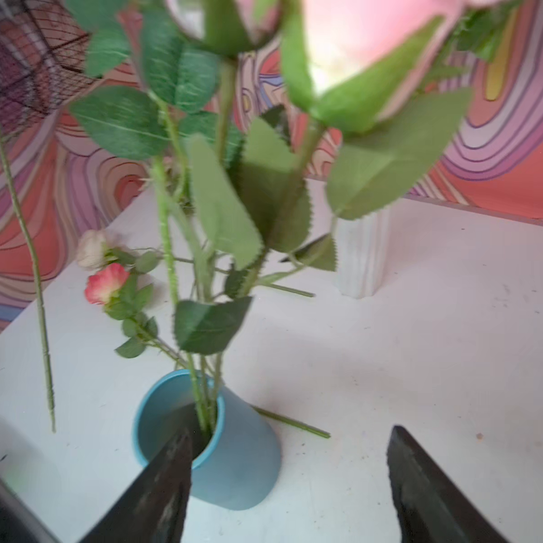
(1) Distance of the white vase at pixel (361, 254) from the gripper fingertips?
A: 37.1 centimetres
B: 58.4 centimetres
Solution: A
